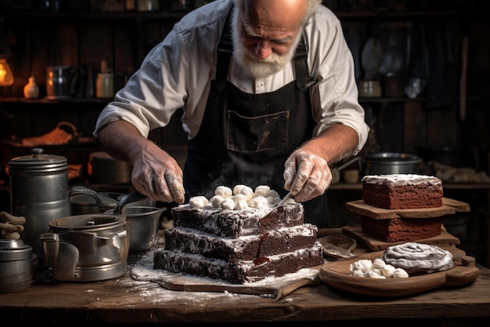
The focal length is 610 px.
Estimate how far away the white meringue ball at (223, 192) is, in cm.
277.0
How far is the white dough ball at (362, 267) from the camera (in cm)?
248.2
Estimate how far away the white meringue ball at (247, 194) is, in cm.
276.2
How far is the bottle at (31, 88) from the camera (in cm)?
695.3
